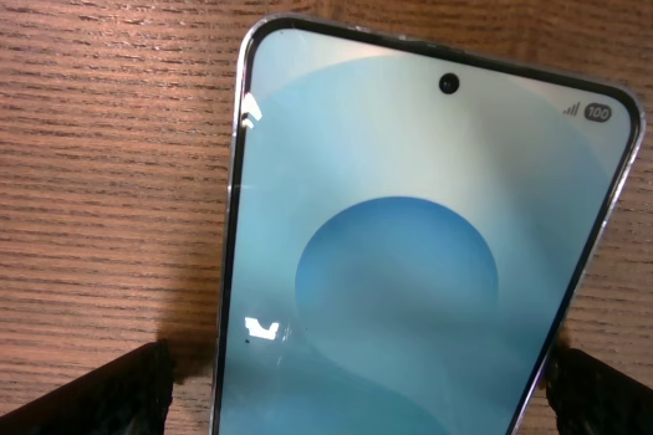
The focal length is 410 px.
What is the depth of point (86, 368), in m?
0.10
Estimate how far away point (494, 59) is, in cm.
7.4
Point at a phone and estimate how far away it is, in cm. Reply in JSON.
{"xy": [432, 159], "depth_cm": 7.8}
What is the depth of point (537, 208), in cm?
8.2
